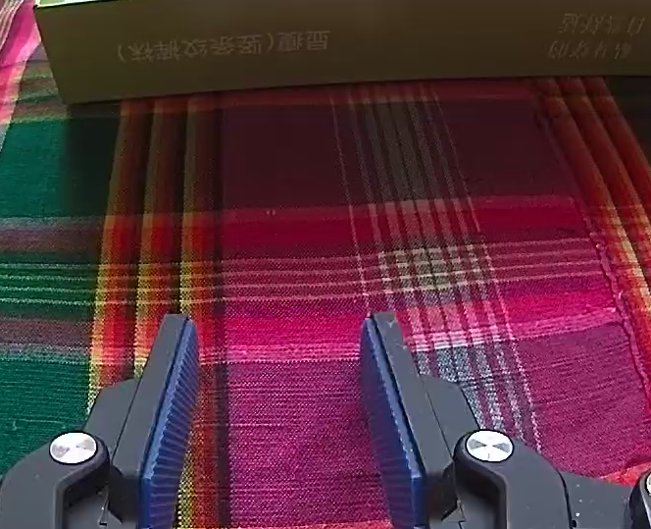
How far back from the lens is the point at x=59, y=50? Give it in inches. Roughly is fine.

~6 inches

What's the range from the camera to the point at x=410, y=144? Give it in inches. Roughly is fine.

~6 inches

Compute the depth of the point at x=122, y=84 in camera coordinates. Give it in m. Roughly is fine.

~0.16 meters

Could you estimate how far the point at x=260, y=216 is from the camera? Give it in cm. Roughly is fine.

~15 centimeters

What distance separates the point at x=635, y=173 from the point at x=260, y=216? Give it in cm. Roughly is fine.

~11 centimeters

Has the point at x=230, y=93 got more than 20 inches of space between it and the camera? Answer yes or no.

no

